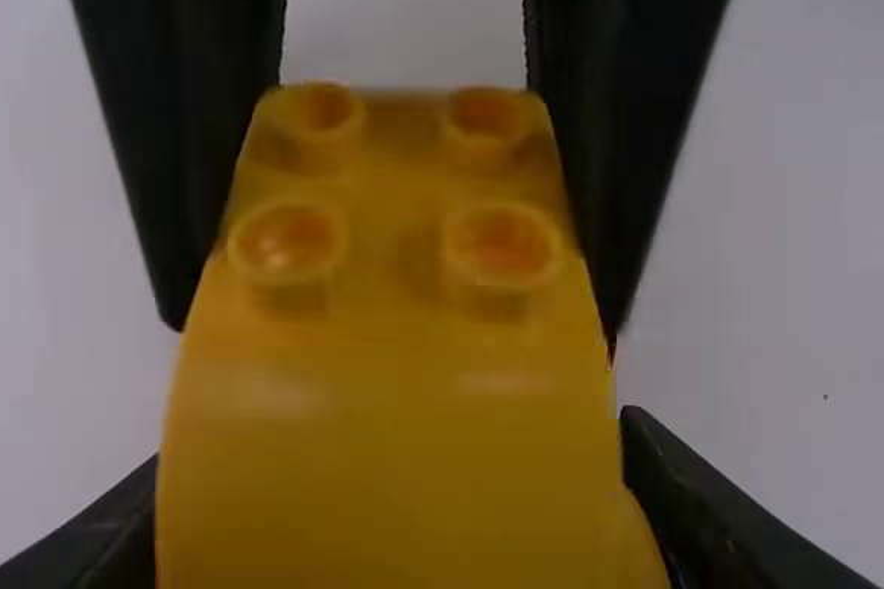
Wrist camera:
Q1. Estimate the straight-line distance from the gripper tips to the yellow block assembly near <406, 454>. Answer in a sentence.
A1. The fingertips are 4.6 cm from the yellow block assembly near <406, 454>.

